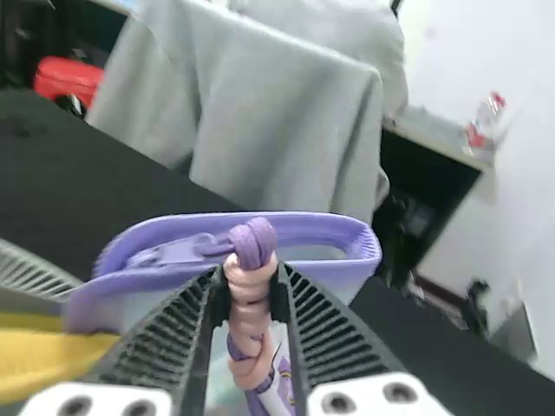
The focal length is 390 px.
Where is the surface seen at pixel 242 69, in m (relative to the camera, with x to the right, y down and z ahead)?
(-0.048, -0.211, 0.628)

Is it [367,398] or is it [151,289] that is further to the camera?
[151,289]

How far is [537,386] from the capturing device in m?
0.412

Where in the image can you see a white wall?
[486,51]

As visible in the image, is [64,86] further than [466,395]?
Yes

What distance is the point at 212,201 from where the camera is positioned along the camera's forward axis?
0.537m

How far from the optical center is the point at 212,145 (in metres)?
0.683

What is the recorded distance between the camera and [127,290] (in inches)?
5.84

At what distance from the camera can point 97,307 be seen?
15.0 centimetres

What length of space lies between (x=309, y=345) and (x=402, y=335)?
37.6cm

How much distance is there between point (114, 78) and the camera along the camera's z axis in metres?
0.705

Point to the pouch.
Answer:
(320, 251)

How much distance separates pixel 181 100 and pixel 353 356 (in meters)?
0.678

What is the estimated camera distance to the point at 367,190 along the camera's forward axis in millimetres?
680

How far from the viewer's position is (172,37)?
66.3 cm

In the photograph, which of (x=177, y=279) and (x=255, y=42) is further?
(x=255, y=42)

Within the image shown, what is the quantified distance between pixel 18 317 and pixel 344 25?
689mm

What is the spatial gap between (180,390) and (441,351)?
414 millimetres

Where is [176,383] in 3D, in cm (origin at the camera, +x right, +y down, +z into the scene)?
(-1.9, 3.6, 7.9)
